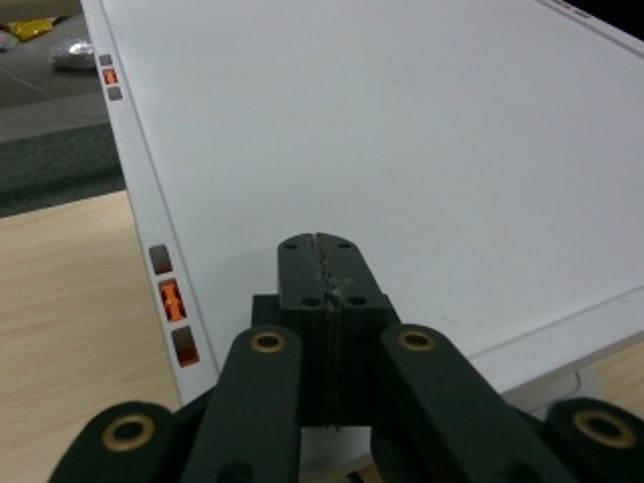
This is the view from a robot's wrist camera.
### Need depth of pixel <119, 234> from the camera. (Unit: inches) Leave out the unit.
12.9

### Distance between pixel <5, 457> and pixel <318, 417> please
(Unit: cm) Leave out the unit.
24.2

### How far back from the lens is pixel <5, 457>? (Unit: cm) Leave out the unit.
22.3

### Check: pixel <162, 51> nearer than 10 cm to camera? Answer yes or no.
No.

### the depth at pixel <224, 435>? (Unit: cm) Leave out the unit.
5.1

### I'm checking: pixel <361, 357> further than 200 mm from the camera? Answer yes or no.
No.

